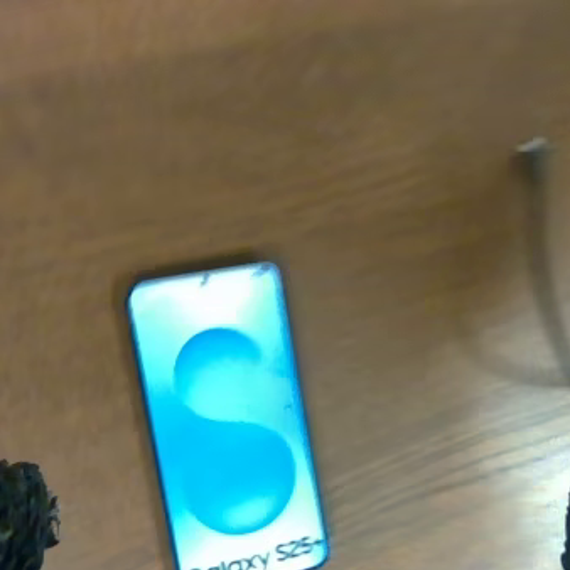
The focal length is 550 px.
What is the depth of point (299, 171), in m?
0.299
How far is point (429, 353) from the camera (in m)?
0.315
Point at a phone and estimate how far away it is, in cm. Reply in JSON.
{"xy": [218, 368], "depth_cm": 27.4}
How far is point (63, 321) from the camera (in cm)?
26.2
